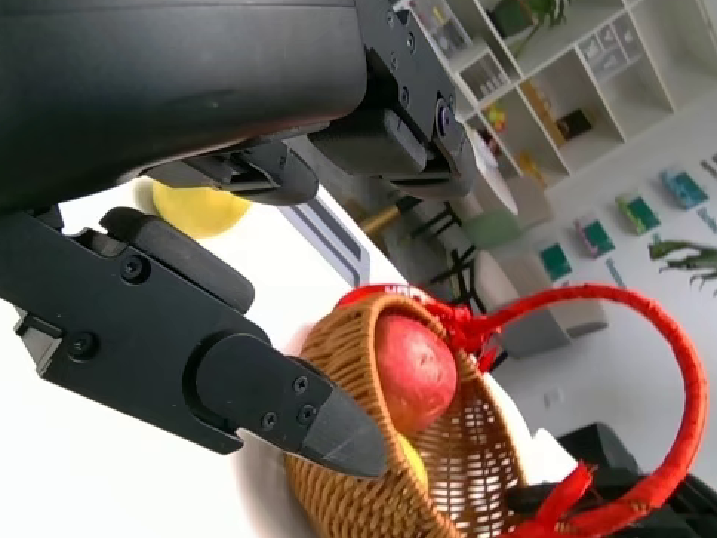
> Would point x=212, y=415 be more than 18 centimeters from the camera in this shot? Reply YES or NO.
NO
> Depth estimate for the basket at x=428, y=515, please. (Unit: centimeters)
around 26.3 centimeters
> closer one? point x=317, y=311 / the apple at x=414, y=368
the apple at x=414, y=368
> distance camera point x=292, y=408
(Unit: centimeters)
around 11.0 centimeters
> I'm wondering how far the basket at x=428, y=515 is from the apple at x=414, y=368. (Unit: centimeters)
around 9.2 centimeters
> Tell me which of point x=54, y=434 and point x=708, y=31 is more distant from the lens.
point x=708, y=31
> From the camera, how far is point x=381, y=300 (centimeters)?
around 34.1 centimeters
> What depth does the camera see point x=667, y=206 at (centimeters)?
around 339.7 centimeters
